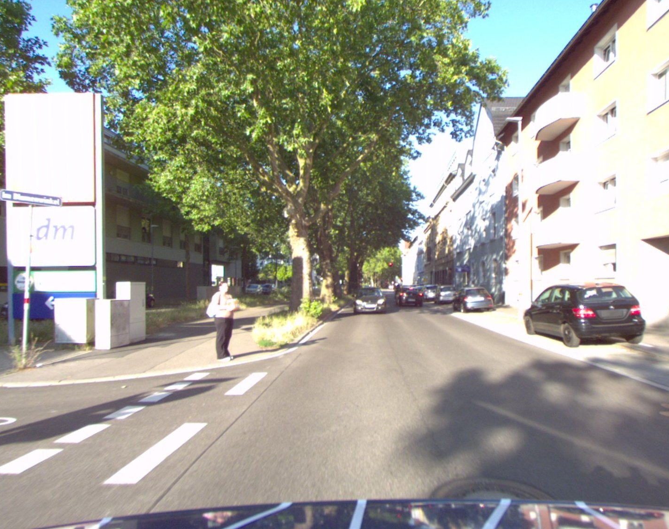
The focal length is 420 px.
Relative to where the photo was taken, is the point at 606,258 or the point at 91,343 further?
the point at 606,258

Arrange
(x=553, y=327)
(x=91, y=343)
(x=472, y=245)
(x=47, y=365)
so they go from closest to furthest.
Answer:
(x=47, y=365) → (x=91, y=343) → (x=553, y=327) → (x=472, y=245)

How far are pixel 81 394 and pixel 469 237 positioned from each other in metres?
39.2

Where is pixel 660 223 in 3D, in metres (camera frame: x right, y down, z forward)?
(10.34, -1.27, 12.81)

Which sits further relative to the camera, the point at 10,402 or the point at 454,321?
the point at 454,321

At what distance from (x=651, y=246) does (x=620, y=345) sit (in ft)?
16.7

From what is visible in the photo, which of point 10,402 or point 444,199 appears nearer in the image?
point 10,402

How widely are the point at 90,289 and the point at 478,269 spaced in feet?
106

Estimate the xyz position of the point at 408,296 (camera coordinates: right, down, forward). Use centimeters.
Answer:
(539, 234, 2983)

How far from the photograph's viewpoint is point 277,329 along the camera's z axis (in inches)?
561

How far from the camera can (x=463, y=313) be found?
2295cm

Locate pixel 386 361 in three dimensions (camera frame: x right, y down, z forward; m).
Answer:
(1.16, 2.13, 9.18)

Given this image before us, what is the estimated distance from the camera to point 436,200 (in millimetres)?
63766

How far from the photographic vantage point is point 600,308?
9763 mm

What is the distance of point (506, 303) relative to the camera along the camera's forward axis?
28692 mm

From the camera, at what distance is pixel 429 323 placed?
17.9 metres

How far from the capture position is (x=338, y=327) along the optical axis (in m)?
16.9

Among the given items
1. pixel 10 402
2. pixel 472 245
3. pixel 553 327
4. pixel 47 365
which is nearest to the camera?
pixel 10 402

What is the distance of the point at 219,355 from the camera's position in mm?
8857

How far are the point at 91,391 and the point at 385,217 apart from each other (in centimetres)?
3798

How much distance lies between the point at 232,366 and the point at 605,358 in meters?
8.47

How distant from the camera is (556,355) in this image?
9.84 meters

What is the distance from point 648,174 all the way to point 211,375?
14.7m
